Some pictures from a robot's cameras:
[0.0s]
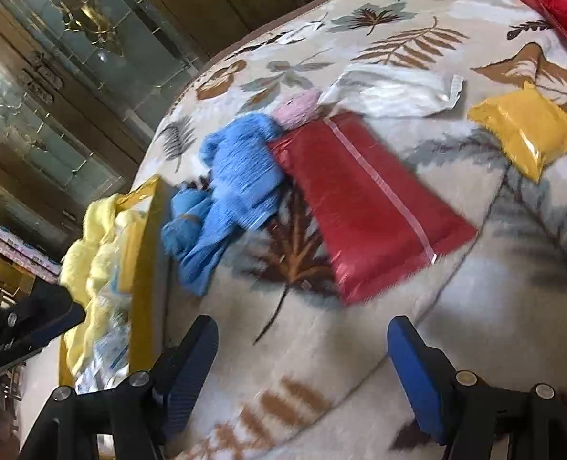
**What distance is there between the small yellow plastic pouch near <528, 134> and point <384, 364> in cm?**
16.0

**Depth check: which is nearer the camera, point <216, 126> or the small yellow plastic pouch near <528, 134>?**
small yellow plastic pouch near <528, 134>

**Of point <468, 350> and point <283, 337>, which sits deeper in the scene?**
point <283, 337>

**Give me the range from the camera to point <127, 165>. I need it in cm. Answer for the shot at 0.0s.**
137.3

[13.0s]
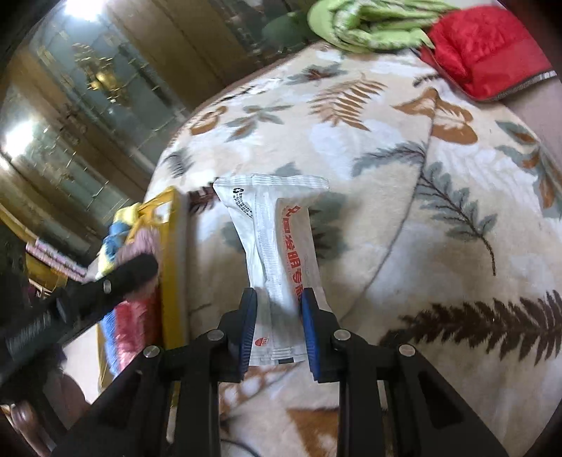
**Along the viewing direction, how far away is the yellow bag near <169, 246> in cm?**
22.8

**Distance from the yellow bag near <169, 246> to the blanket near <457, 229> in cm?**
29.3

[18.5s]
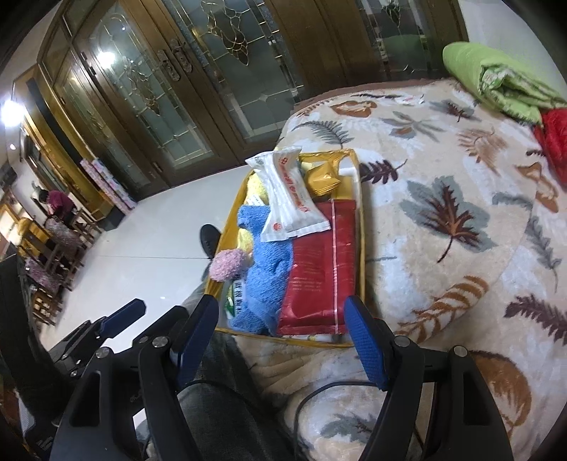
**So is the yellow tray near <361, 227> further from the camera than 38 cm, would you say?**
no

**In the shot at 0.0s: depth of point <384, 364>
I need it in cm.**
13.6

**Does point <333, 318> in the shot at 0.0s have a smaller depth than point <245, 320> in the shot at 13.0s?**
no

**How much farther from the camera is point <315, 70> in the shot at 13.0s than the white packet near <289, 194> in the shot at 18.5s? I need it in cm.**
16.9

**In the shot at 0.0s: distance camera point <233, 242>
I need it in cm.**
24.5

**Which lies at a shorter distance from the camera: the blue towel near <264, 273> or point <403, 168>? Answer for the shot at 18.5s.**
blue towel near <264, 273>

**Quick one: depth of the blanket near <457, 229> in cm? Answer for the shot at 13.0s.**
13.7

